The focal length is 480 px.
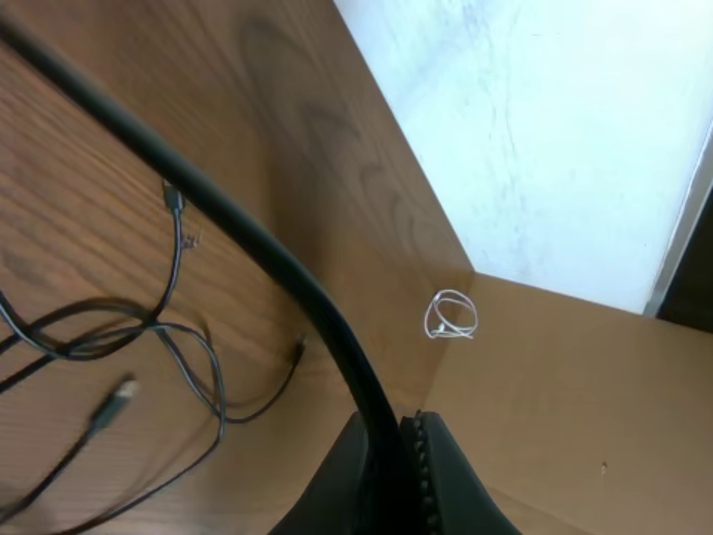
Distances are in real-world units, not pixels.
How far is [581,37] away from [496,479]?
2.594ft

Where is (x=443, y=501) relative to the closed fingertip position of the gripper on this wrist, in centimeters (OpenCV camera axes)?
(0.4, -0.5, -3.5)

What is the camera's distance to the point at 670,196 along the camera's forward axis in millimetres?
540

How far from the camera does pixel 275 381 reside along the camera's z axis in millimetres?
561

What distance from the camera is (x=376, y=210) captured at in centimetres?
65.2

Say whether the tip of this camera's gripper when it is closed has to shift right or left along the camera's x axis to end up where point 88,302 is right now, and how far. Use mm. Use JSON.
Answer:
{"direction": "left", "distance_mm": 195}

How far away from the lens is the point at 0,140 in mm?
288

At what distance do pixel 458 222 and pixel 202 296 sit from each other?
54.9cm

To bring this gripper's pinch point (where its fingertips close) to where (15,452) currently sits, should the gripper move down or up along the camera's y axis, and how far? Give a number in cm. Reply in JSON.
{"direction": "down", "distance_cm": 9.0}

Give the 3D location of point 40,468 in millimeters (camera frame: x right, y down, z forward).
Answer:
(-221, 142, 356)

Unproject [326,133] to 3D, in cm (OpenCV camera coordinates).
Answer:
(-3.2, -14.5, 52.4)

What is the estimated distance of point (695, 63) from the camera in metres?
0.370

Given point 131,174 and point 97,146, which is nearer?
point 97,146

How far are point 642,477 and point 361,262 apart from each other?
0.643m

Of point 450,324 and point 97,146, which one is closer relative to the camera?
point 97,146

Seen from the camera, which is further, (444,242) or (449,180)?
(444,242)

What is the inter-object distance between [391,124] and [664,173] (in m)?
0.331

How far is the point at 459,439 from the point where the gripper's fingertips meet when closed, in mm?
940

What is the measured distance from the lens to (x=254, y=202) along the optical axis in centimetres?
46.4

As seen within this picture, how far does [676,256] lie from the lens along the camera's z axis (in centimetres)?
65.8

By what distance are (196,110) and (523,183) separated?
441mm

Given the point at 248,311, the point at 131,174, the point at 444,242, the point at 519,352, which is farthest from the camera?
the point at 519,352

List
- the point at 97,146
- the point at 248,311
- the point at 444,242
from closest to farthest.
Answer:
the point at 97,146
the point at 248,311
the point at 444,242

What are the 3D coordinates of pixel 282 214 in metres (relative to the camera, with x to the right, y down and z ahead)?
(-0.073, -0.054, 0.500)

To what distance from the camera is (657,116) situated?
1.440 ft

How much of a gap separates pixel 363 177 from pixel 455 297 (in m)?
0.485

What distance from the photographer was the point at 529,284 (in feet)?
3.323
